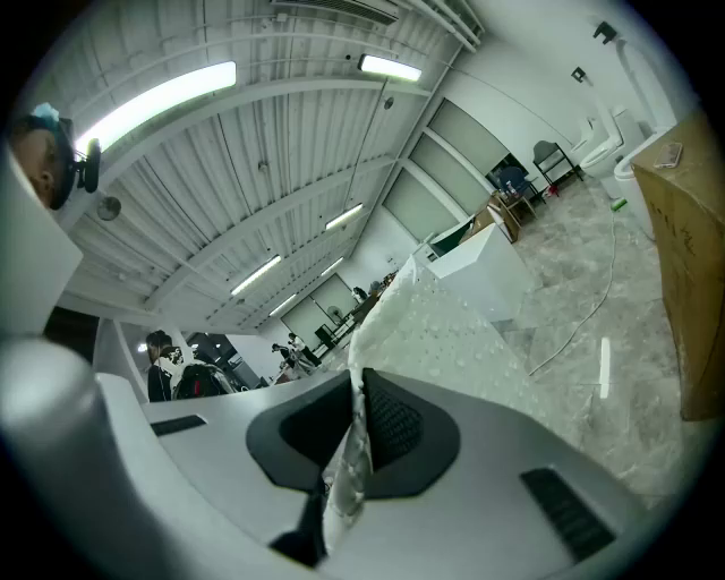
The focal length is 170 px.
What's the as-the-crow-flies distance from the spot at x=222, y=306 to the spot at x=222, y=261?
1) 1.11 meters 2) 1.69 meters 3) 0.73 meters
=> 2)
Say how far the spot at x=448, y=144 is from the spot at x=354, y=137.
1) 1.25 meters 2) 5.27 meters 3) 3.26 meters 4) 2.01 meters
=> 4)
The spot at x=222, y=306 and the spot at x=363, y=145: which of them is farther from the lens?
1) the spot at x=363, y=145 2) the spot at x=222, y=306
=> 2)
please estimate depth for the spot at x=230, y=276
1) 1.57 meters 2) 0.82 meters 3) 0.42 meters 4) 3.03 meters
=> 4)
Tell me which of the spot at x=222, y=261 and the spot at x=446, y=213 is more distant from the lens.
1) the spot at x=446, y=213 2) the spot at x=222, y=261
=> 1)
What's the distance to the spot at x=448, y=144 from the camera position?
1) 4.10 meters 2) 2.74 meters 3) 1.83 meters
=> 2)
